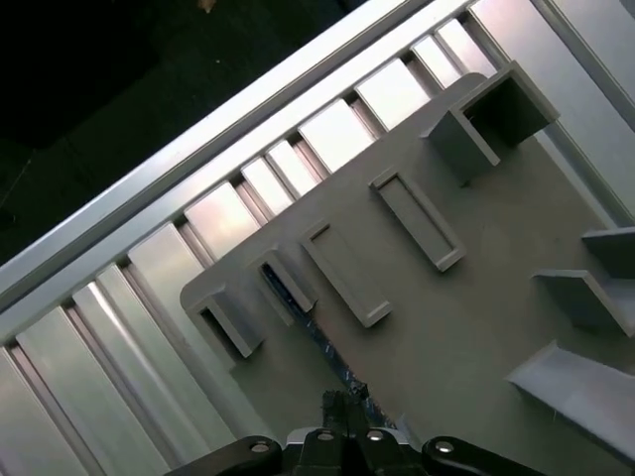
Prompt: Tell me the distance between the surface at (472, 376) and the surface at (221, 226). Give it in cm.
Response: 15.7

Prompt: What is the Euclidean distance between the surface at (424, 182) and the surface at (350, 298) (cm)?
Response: 7.4

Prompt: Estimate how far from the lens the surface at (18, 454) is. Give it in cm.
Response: 21.6

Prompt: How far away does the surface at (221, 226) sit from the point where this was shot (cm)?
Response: 21.9

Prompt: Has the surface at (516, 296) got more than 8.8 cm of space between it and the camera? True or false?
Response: true

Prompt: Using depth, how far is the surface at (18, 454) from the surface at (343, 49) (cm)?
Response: 29.1

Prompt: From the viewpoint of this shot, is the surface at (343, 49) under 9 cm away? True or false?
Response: false

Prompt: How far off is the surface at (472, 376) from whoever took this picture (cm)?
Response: 20.6

